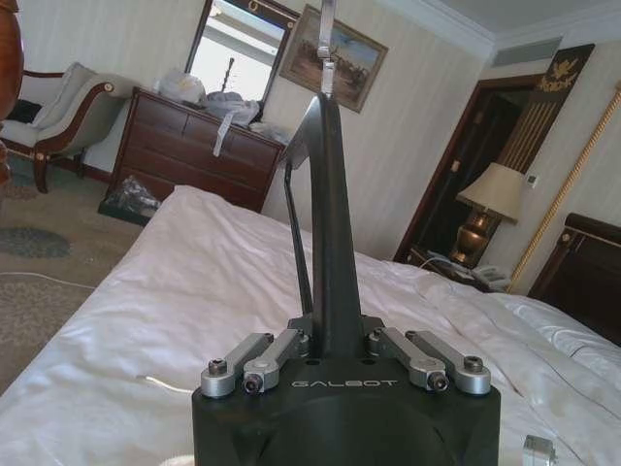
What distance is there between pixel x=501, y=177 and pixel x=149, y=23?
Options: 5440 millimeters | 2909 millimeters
2909 millimeters
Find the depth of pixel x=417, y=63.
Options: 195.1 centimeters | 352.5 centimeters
352.5 centimeters
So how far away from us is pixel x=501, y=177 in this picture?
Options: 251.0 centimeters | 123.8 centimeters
251.0 centimeters
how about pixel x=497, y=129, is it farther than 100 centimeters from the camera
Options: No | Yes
Yes
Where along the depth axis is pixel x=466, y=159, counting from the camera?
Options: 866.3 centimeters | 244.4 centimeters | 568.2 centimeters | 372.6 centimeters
372.6 centimeters
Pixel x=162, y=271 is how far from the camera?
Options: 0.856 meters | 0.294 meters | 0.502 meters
0.856 meters
